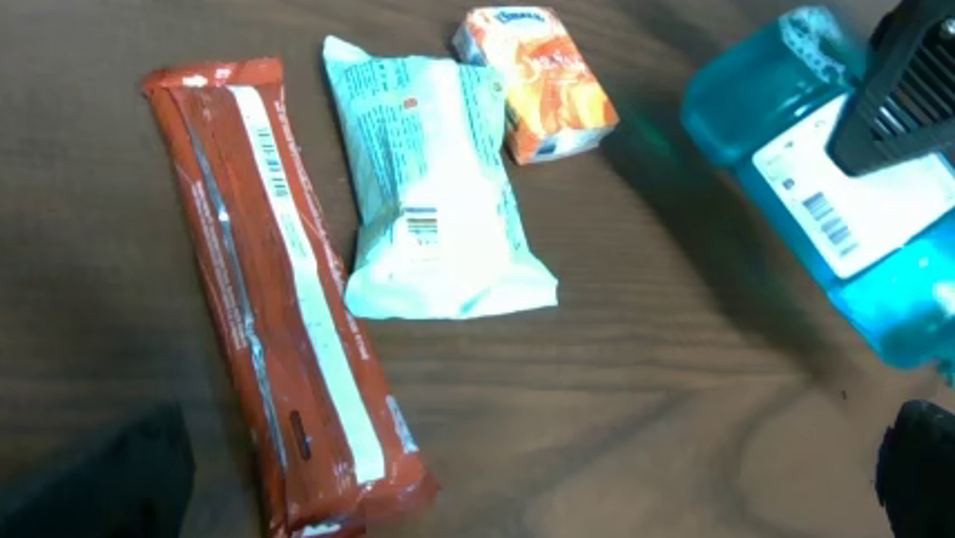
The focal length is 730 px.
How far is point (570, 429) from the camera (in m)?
0.272
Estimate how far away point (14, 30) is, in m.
0.255
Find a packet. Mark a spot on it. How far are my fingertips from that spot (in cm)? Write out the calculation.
Where the fingertips would meet: pixel (523, 443), depth: about 9.5 cm
Packet: pixel (449, 266), depth: about 24.9 cm
Forward = object depth - fingertip depth = 24.9 - 9.5 = 15.4 cm
Right of the fingertips: about -2.7 cm
Down from the fingertips: about -0.6 cm
Distance = sqrt(forward^2 + right^2 + down^2) = sqrt(15.4^2 + (-2.7)^2 + (-0.6)^2) = 15.6 cm
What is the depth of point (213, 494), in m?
0.206
